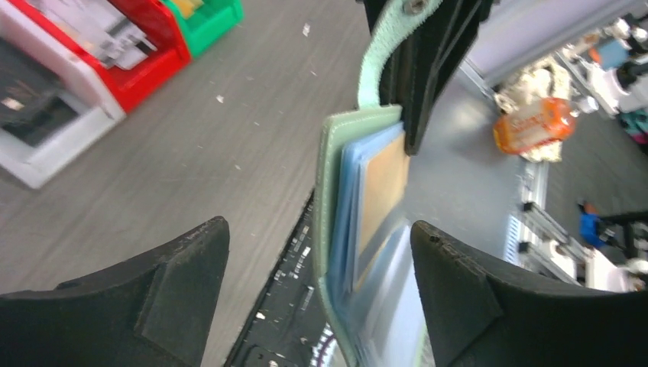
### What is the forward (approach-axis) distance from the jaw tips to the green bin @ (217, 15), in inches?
15.8

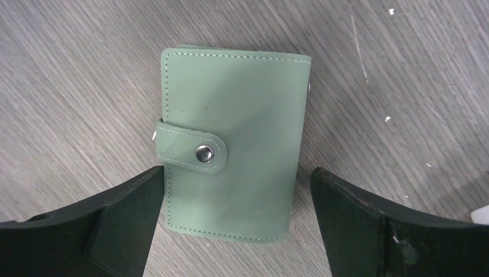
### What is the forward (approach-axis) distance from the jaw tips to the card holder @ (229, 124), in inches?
0.2

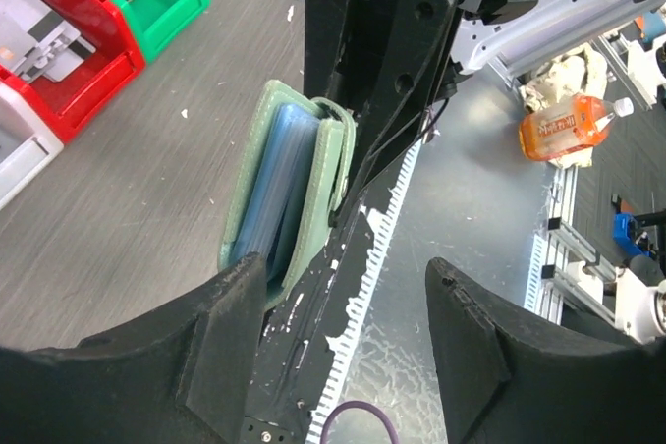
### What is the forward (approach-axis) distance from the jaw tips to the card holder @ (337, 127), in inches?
1.2

